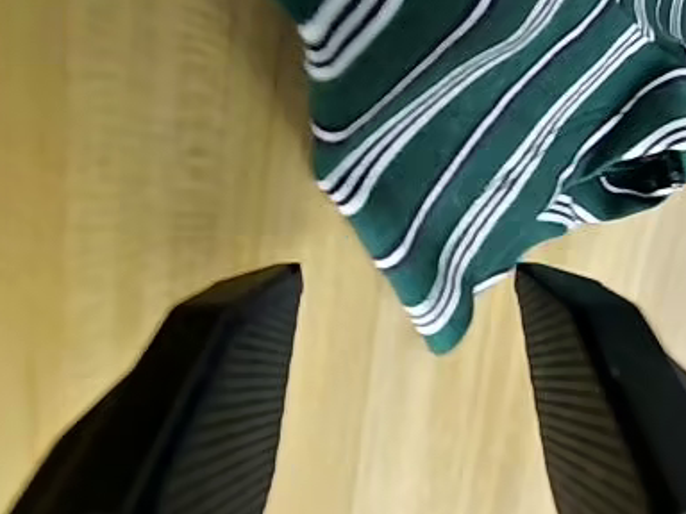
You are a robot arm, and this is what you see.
[request] Figure out whether point (470, 509) or point (147, 288) is nearer the camera.
A: point (147, 288) B: point (470, 509)
[reply] A
[request] Length of the straight line joining point (565, 58) and point (401, 384)?
A: 11 cm B: 3 cm C: 6 cm D: 21 cm
[reply] A
[request] What's the range from the camera to point (401, 384)?
A: 18 cm B: 9 cm C: 38 cm
[reply] A
[request] What is the Euclidean distance between point (147, 288) and point (615, 43)?
A: 15 cm B: 10 cm
[reply] A
[request] dist point (384, 491) to point (470, 509)?
A: 7 cm B: 10 cm
[reply] A
[request] Estimate how far from the lens point (565, 58) is.
A: 10 cm B: 15 cm
[reply] B
[request] Depth estimate for point (92, 127), please.
A: 5 cm B: 3 cm C: 10 cm D: 7 cm
[reply] C
